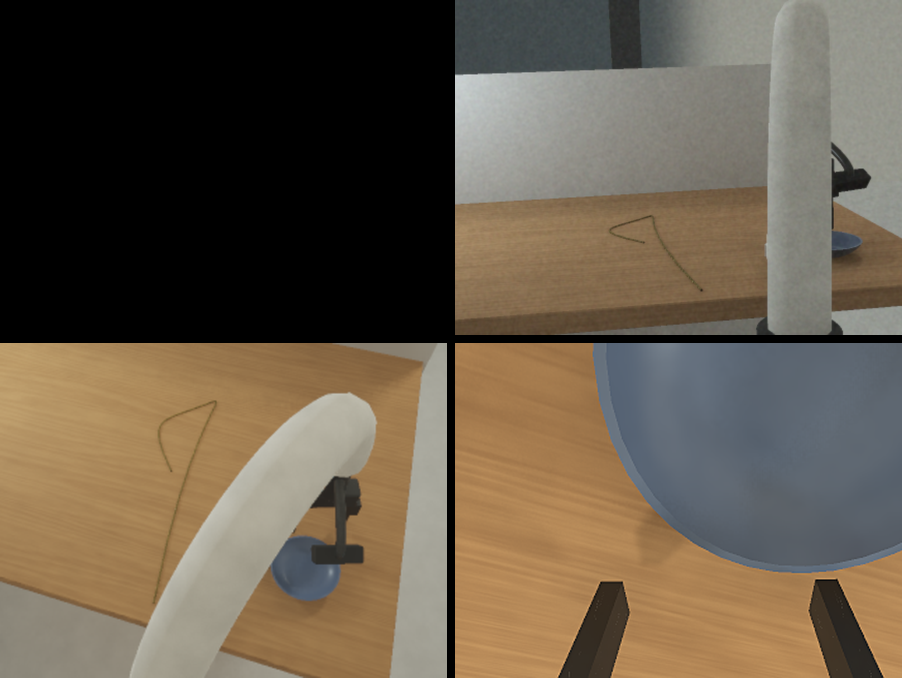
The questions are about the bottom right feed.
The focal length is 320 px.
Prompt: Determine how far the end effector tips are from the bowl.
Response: I'd put it at 0.085 m.

